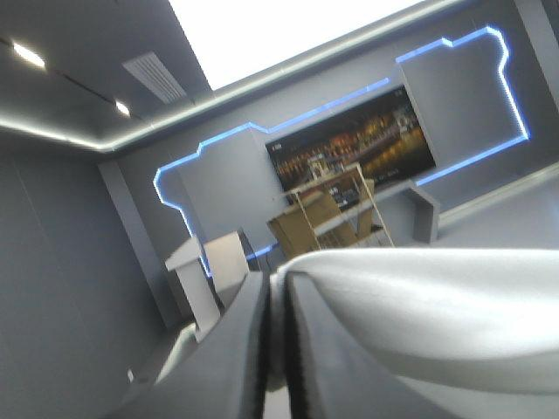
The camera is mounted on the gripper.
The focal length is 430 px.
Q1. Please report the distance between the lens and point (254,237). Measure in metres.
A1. 6.211 metres

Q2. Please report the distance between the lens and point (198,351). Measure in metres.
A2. 0.076 metres

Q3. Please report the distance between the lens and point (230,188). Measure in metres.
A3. 6.396 metres

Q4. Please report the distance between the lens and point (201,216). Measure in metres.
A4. 6.423 metres

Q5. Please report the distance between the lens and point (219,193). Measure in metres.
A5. 6.417 metres

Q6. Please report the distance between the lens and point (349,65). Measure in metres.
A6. 6.179 metres

